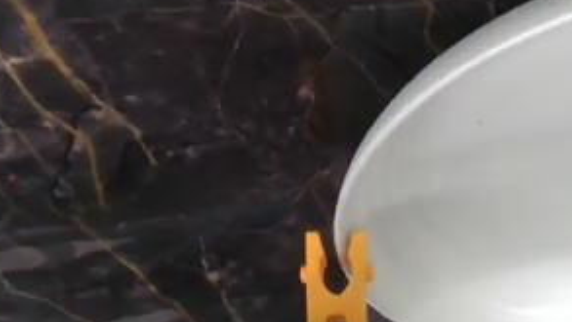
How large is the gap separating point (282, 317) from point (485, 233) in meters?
0.10

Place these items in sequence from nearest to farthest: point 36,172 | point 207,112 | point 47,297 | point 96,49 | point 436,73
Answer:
point 436,73, point 96,49, point 207,112, point 36,172, point 47,297

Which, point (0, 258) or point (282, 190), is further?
point (0, 258)

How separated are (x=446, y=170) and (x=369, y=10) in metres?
0.07

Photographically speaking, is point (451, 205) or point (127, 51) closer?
point (127, 51)

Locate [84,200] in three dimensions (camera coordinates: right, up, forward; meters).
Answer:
(-0.067, -0.013, 0.302)

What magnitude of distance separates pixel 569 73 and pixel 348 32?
0.216ft

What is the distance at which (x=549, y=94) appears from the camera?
0.839 feet

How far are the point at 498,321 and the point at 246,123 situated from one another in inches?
5.15

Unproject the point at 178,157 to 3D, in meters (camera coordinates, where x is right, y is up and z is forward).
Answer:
(-0.034, 0.001, 0.284)

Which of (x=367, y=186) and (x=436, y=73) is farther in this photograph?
(x=367, y=186)

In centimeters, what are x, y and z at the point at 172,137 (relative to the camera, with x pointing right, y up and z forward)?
(-3.5, 0.7, 27.6)

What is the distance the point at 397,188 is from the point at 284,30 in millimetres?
72

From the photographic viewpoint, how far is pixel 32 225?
313 mm

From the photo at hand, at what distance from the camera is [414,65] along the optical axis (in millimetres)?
251

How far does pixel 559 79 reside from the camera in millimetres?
250

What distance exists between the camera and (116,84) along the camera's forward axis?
25.6cm

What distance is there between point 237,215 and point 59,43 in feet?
0.31

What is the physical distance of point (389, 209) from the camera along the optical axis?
0.29m

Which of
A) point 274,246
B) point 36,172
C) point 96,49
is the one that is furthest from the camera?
point 274,246

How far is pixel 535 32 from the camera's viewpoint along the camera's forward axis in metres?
0.20

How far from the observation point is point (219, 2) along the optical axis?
23.1 cm

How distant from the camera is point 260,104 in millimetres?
264
